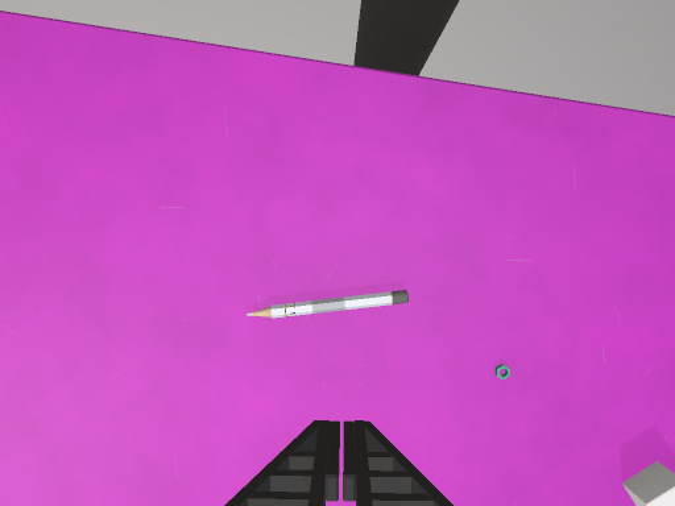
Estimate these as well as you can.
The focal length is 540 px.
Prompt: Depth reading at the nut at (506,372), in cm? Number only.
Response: 41.5

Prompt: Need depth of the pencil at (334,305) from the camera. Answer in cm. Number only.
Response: 40.7

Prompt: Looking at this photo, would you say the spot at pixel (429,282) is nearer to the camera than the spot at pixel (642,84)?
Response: Yes.

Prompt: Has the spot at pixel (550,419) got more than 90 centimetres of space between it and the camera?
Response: No.

